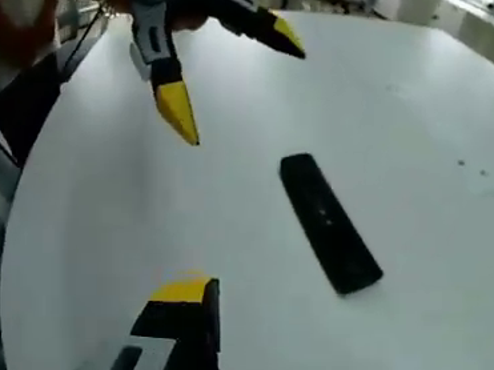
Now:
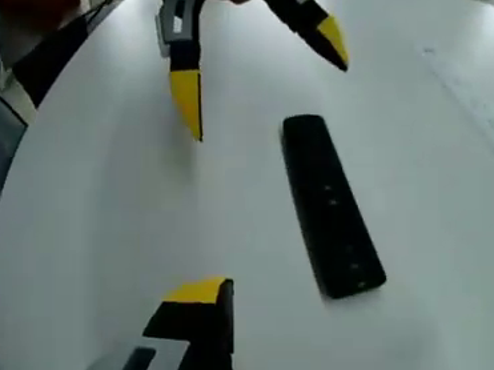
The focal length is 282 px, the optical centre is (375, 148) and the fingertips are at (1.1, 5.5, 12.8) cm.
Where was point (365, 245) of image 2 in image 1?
[362, 250]
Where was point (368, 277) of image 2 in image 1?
[366, 273]
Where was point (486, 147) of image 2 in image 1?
[447, 164]
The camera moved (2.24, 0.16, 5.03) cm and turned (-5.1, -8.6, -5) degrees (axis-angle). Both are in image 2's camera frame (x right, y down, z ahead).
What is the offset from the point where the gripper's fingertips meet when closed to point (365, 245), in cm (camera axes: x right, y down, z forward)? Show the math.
Same point in image 1: (362, 250)
Lens distortion: small
With the camera's turn undone = (362, 250) rotated by (5.1, 8.6, 5) degrees = (397, 223)
Shift in x = 397 − 365 = 32 px
Pixels from centre = 397 − 375 = 22 px
Depth = (focal length × move right − pixels from centre × move ahead) / shift = (282 × 2.24 − 22 × 5.03) / 32 = (631.68 − 110.66) / 32 = 521.02 / 32 = 16.3 cm
Right of the camera ≈ -0.6 cm
Down from the camera ≈ 5.9 cm
Offset = (right, down, depth) − fingertips = (-0.6, 5.9, 16.3) − (1.1, 5.5, 12.8) = (-1.7, 0.4, 3.5) cm
Is that point where the fingertips would close? no
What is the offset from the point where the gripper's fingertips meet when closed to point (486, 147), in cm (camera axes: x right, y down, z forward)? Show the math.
Same point in image 1: (447, 164)
Lens distortion: small
With the camera's turn undone = (447, 164) rotated by (5.1, 8.6, 5) degrees = (493, 147)
Shift in x = 493 − 486 = 7 px, too small to triangulate
Depth ≈ 28.7 cm
Right of the camera ≈ 11.9 cm
Down from the camera ≈ -0.1 cm
Offset = (right, down, depth) − fingertips = (11.9, -0.1, 28.7) − (1.1, 5.5, 12.8) = (10.8, -5.6, 15.9) cm
Is that point where the fingertips would close? no
